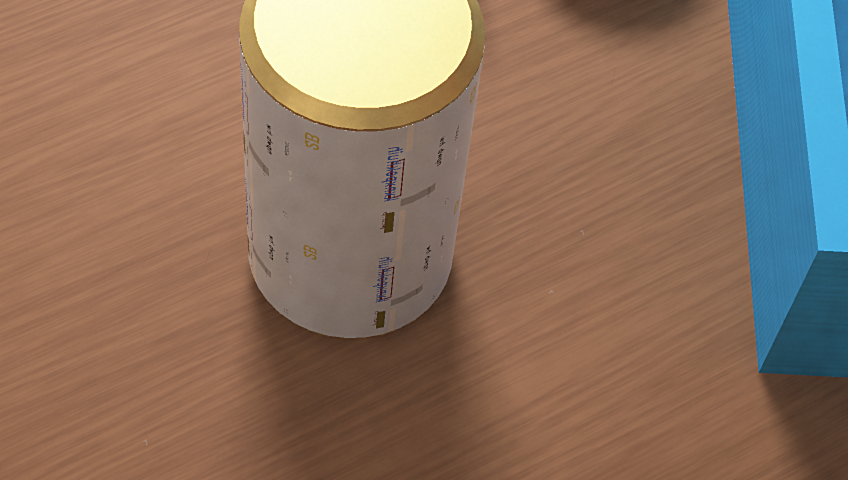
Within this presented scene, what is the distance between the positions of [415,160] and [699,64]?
7.25 inches

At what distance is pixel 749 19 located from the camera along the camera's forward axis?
0.602 m

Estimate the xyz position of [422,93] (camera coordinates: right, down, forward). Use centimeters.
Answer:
(0.0, -3.8, 45.8)

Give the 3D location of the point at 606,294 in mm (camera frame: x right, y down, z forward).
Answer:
(59, 18, 572)

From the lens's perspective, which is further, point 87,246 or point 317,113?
point 87,246

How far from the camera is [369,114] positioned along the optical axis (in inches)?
17.92

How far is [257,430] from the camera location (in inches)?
21.20

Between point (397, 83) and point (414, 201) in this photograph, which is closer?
point (397, 83)

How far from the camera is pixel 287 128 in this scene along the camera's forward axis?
46.6 cm

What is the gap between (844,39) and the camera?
630 millimetres

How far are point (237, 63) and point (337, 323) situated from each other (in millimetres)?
116

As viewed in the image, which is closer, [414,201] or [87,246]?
[414,201]

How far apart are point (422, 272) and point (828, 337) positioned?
126 millimetres

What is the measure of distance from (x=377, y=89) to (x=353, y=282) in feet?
0.273

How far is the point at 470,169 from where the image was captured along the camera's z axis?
59.4 cm

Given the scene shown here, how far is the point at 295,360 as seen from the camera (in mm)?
552

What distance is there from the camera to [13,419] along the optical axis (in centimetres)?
53.5
